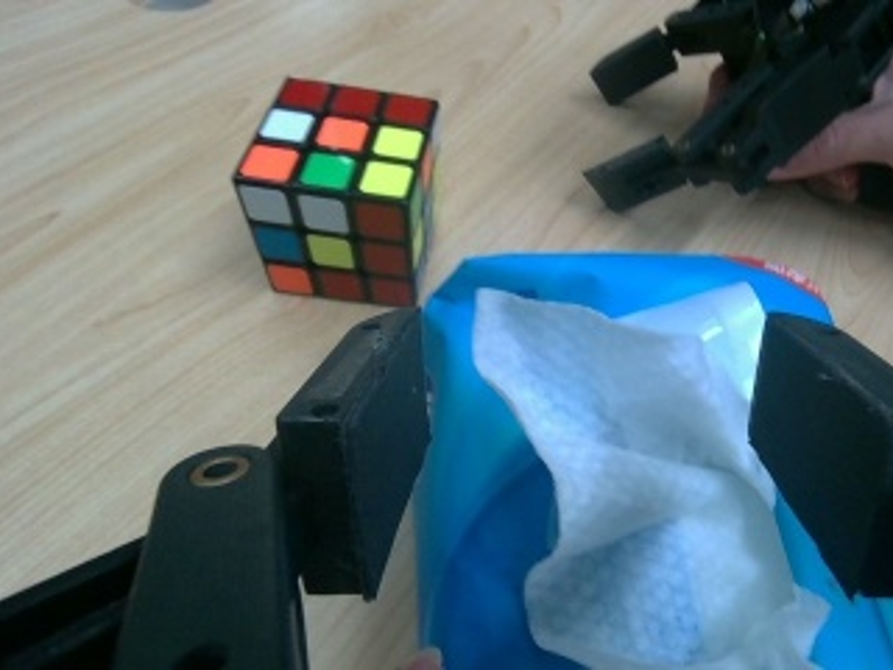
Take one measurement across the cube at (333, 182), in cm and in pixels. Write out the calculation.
True size ~ 7.5 cm
Edges: (320, 294), (346, 86)
Size in pixels = sqrt((346 - 320)**2 + (294 - 86)**2) = 210 px
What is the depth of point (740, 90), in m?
0.236
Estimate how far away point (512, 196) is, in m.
0.277
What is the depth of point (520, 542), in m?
0.128
